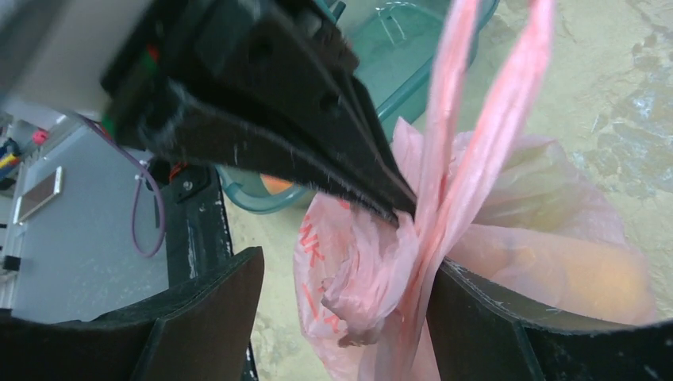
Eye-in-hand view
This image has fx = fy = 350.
[request] gripper has to go left to reach the bag located at (515, 216)?
[reply] No.
[request] In the approach direction, what's the distance between the fingertips and the bag located at (515, 216)?
[reply] 8.4 centimeters.
